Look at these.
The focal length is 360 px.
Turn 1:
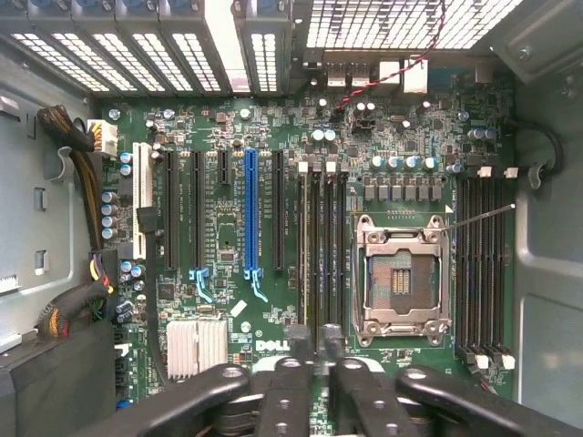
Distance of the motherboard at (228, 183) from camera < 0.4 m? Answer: yes
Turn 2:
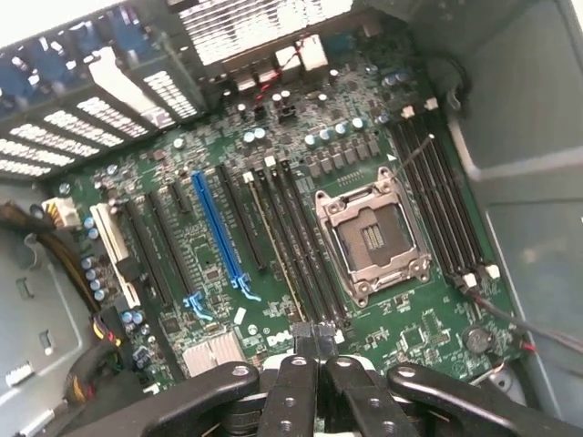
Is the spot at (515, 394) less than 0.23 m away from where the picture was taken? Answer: no
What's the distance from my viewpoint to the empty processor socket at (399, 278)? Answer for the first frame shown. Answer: 0.278 m
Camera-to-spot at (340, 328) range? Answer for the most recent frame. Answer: 0.290 m
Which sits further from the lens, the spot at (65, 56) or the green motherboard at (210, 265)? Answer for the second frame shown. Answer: the green motherboard at (210, 265)
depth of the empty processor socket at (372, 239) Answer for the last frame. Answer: 0.297 m
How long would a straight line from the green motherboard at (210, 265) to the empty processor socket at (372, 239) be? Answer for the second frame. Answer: 0.135 m
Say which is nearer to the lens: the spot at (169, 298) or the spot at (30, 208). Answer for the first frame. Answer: the spot at (30, 208)
